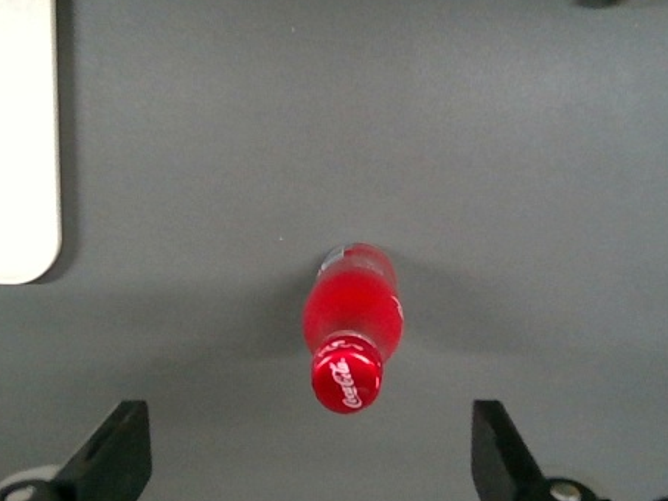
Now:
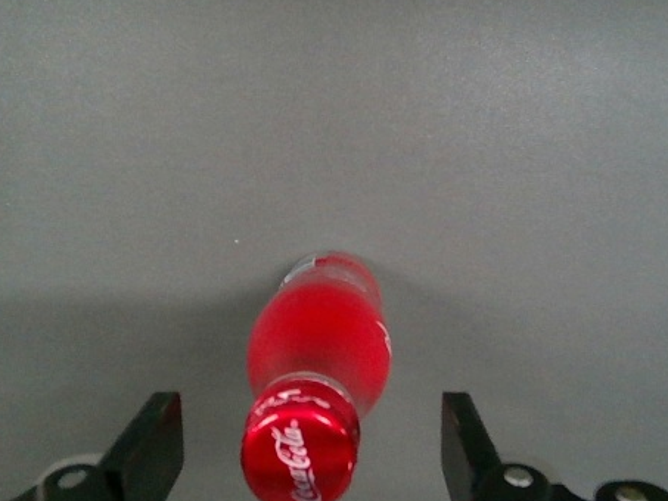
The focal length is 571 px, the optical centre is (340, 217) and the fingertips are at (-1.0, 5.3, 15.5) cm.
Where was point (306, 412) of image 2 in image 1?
[349, 353]
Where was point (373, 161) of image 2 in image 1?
[384, 170]
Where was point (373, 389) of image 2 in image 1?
[392, 344]
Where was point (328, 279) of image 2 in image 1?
[355, 267]
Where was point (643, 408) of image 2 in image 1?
[613, 354]
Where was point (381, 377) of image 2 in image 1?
[396, 336]
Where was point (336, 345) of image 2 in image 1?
[365, 314]
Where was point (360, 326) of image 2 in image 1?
[381, 301]
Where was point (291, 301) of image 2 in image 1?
[330, 285]
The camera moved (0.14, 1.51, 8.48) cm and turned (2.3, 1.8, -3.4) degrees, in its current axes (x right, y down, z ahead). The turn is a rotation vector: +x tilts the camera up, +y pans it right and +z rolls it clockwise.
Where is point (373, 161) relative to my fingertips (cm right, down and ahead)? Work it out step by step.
Same point in image 1: (384, 170)
Lens distortion: small
Corrected for the turn = (384, 170) rotated by (-2.3, -1.8, 3.4) degrees = (368, 195)
Disparity in y = 195 - 161 = 34 px
Pixels from centre = 195 - 217 = -22 px
Depth = (focal length × move down - pixels from centre × move ahead) / disparity = (571 × 1.51 - (-22) × 8.48) / 34 = (862.21 - (-186.56)) / 34 = 1048.77 / 34 = 30.8 cm
Right of the camera = (x - centre x) × depth / focal length = (373 - 340) × 30.8 / 571 = 1.8 cm
Down from the camera = (y - centre y) × depth / focal length = (161 - 217) × 30.8 / 571 = -3.0 cm
From the fingertips = (right, down, depth) - fingertips = (1.8, -3.0, 30.8) - (-1.0, 5.3, 15.5) = (2.8, -8.3, 15.3) cm
Between the fingers? no
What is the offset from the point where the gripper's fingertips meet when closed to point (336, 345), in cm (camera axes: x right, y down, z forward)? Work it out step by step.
Same point in image 1: (365, 314)
Lens distortion: small, but the shift is too small to rely on once the turn is undone
Estimated depth ≈ 16.4 cm
Right of the camera = (x - centre x) × depth / focal length = (336 - 340) × 16.4 / 571 = -0.1 cm
Down from the camera = (y - centre y) × depth / focal length = (345 - 217) × 16.4 / 571 = 3.7 cm
From the fingertips = (right, down, depth) - fingertips = (-0.1, 3.7, 16.4) - (-1.0, 5.3, 15.5) = (0.9, -1.6, 0.9) cm
Between the fingers? maybe
